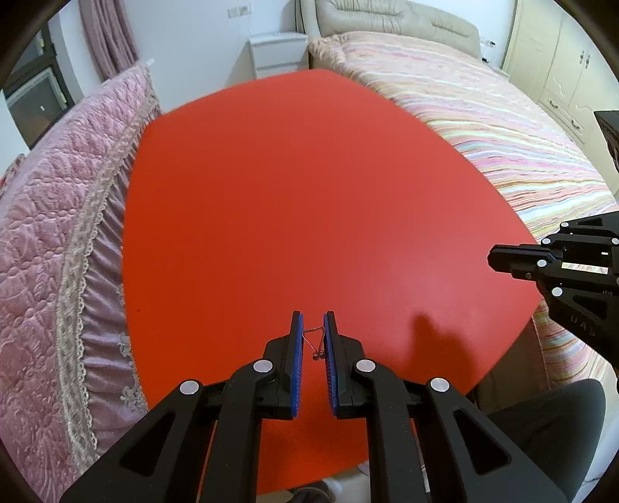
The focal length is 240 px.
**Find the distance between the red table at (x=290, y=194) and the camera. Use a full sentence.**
The red table at (x=290, y=194) appears at a camera distance of 0.272 m.

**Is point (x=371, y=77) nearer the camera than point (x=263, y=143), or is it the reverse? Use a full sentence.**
Of point (x=263, y=143) and point (x=371, y=77), the one nearer the lens is point (x=263, y=143).

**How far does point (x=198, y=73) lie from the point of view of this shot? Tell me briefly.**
From the lens, point (x=198, y=73) is about 1.217 m away.

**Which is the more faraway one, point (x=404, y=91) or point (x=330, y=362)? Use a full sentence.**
Of the pair point (x=404, y=91) and point (x=330, y=362), the one farther out is point (x=404, y=91).

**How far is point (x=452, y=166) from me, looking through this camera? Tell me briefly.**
The camera sees point (x=452, y=166) at a depth of 0.300 m.

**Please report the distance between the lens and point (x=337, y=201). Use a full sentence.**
The distance from the camera to point (x=337, y=201) comes out to 0.264 m.

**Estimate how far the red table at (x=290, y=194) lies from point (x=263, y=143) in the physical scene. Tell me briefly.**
Straight-line distance, point (x=263, y=143) to the red table at (x=290, y=194): 0.124 m.

